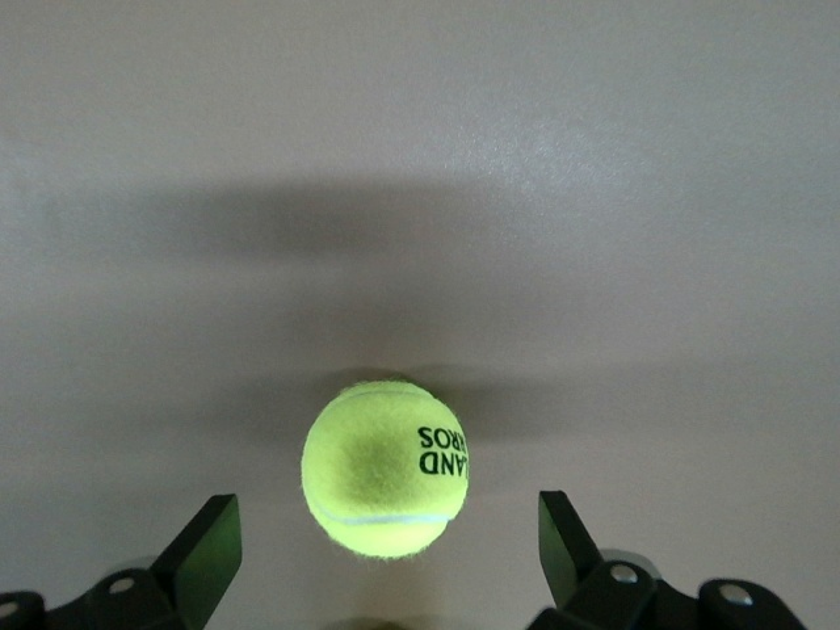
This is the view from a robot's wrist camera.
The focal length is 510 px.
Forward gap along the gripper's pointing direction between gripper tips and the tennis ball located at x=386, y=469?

Estimated 22 millimeters.

